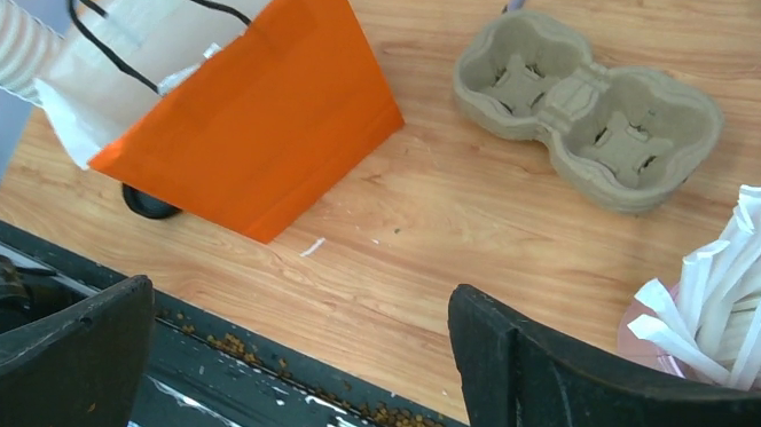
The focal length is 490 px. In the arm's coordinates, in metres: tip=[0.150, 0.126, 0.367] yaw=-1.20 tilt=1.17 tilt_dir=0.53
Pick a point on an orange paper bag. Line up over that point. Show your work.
Orange paper bag: at (272, 112)
Spot straight below the gripper: (445, 335)
Gap right in the image ≈ -0.102 m
Gap up in the image ≈ 0.168 m
Image right, in the arm's axes = (cos(yaw), sin(yaw)) = (cos(-1.20), sin(-1.20)) = (0.362, -0.932)
Image up, in the arm's axes = (-sin(yaw), cos(yaw)) = (0.932, 0.362)
Move = gap right × image right + gap up × image up = -0.102 × (0.362, -0.932) + 0.168 × (0.932, 0.362) = (0.120, 0.156) m
Target = tip + move = (0.150, 0.126) + (0.120, 0.156) = (0.270, 0.282) m
Distance to move = √(0.120² + 0.156²) = 0.197 m
Lined up to begin with (within 0.02 m)? 0.197 ≥ 0.02, so no
